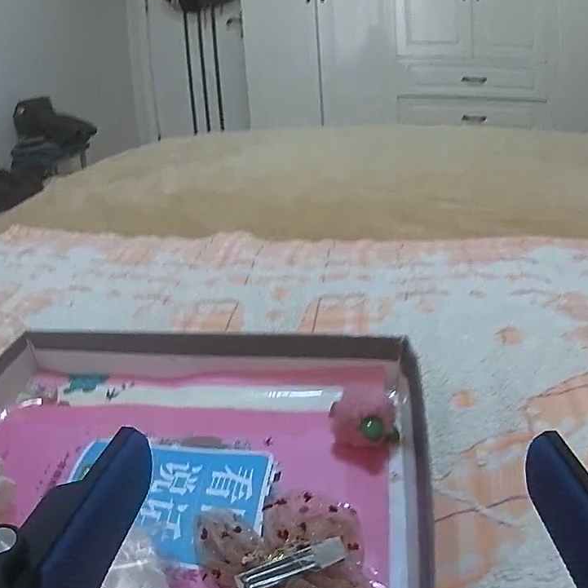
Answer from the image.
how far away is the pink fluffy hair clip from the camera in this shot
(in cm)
27.1 centimeters
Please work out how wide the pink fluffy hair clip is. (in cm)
3.7 centimeters
